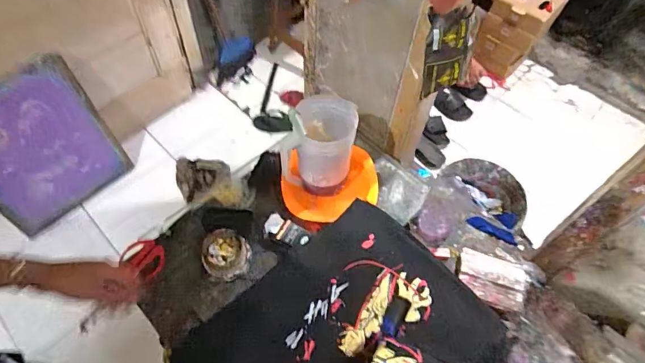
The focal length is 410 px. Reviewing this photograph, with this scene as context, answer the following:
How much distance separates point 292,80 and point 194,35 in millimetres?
589

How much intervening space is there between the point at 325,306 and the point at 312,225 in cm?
20.5

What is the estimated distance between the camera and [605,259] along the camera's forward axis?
0.826 m

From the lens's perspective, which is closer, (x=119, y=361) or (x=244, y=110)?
(x=119, y=361)

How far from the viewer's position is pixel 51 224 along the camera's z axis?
1.710 m

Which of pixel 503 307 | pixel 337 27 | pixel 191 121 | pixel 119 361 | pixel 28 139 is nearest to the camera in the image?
pixel 503 307

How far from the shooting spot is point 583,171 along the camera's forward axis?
2185mm

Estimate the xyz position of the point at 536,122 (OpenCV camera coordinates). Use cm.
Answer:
(122.4, -33.6, 233.6)

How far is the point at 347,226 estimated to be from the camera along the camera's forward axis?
0.880 meters

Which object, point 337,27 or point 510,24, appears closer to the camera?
point 337,27

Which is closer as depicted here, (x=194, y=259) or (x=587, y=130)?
(x=194, y=259)

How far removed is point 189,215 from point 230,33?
2.089 m

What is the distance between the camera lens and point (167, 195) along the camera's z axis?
1.913 metres

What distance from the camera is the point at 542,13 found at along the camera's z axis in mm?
2106

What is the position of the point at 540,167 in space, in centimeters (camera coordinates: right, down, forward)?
(118.6, -7.4, 221.6)

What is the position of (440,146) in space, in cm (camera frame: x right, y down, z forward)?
(59.9, -17.6, 207.3)

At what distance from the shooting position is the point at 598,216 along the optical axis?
78.7 cm

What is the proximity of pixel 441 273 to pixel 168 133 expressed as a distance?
5.511 feet

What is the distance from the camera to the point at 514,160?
218.3 centimetres

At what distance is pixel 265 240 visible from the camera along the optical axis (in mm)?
926

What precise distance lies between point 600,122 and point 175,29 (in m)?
2.320

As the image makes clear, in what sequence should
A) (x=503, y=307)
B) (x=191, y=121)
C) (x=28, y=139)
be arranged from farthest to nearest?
1. (x=191, y=121)
2. (x=28, y=139)
3. (x=503, y=307)

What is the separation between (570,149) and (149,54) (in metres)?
2.206
